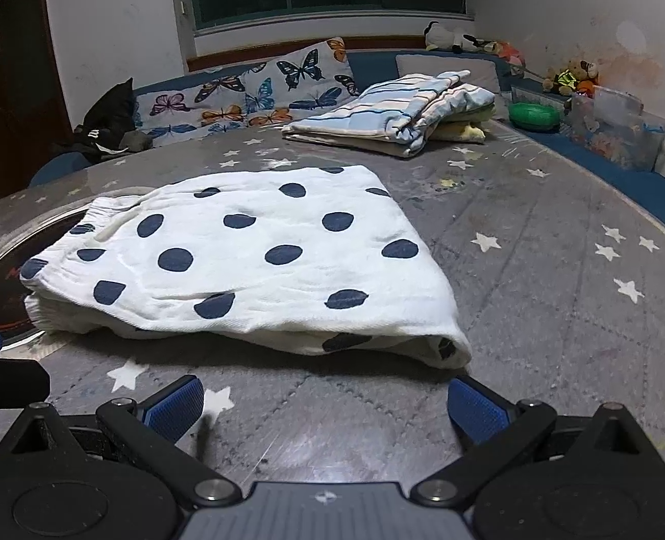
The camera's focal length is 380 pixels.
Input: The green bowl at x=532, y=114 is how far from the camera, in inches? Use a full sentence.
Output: The green bowl at x=532, y=114 is at a depth of 60.2 in.
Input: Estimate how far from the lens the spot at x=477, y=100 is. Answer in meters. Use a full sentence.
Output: The z-distance from the camera to the spot at x=477, y=100 is 0.411 m.
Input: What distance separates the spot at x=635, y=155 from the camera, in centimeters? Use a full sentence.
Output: The z-distance from the camera to the spot at x=635, y=155 is 113.6 cm.
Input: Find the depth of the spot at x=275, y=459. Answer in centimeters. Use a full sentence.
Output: The z-distance from the camera to the spot at x=275, y=459 is 13.4 cm.
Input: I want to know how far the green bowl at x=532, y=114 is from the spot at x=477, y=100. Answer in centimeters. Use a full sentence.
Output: The segment joining the green bowl at x=532, y=114 and the spot at x=477, y=100 has a length of 146.6 cm.
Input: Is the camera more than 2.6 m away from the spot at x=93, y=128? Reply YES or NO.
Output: NO
